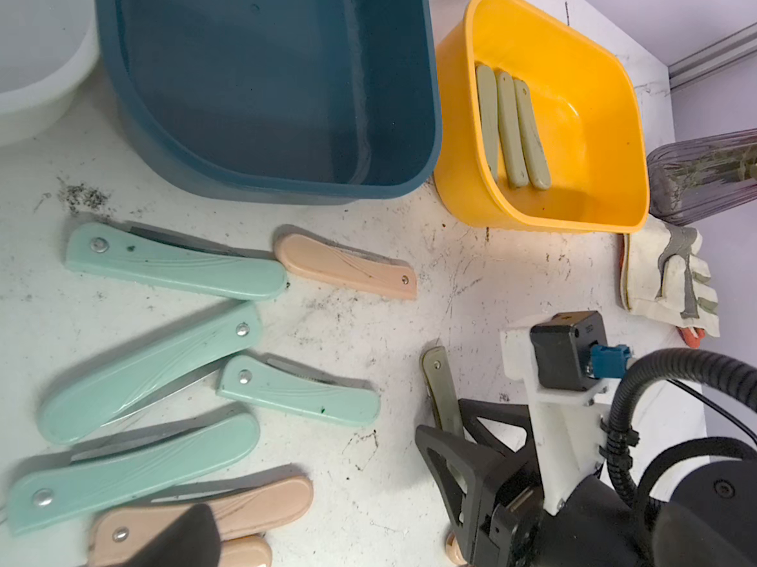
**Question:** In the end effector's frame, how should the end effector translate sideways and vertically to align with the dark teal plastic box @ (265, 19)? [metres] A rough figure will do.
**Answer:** left: 0.11 metres / up: 0.10 metres

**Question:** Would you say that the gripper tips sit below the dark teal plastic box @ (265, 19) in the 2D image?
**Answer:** yes

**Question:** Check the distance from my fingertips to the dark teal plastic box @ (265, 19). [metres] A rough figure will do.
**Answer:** 0.28 metres

